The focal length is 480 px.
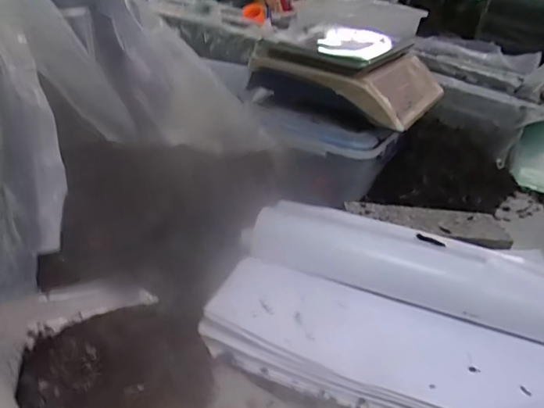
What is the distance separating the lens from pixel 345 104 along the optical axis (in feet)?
2.90

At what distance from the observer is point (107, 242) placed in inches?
26.62

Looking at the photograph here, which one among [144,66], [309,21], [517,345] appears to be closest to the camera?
[517,345]

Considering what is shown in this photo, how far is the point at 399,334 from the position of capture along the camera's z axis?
0.62 meters

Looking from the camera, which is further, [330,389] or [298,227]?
[298,227]

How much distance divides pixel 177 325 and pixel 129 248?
0.16 meters

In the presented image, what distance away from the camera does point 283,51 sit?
0.92m

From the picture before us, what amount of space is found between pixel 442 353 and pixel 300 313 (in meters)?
0.19

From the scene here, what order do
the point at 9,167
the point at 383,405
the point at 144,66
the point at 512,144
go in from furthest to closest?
the point at 512,144
the point at 144,66
the point at 383,405
the point at 9,167

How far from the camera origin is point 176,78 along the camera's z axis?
2.621 feet

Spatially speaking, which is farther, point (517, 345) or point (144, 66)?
point (144, 66)

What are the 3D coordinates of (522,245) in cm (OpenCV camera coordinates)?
(52.8, 8.6, 100.7)

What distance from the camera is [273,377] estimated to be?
580 mm

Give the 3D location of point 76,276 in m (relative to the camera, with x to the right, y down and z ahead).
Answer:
(-0.261, 0.097, 0.641)

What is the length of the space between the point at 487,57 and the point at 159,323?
1.42 metres

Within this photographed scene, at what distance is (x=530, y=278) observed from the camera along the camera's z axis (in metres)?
0.75

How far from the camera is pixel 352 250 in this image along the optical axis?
728mm

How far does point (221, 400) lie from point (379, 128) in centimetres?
57.7

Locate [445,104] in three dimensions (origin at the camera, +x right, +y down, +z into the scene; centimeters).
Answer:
(43.0, -24.6, 118.2)

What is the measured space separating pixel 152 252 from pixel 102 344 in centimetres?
18.3

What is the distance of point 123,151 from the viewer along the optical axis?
2.347 ft

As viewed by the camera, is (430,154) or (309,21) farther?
(309,21)

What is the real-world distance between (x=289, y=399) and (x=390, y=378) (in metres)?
0.12
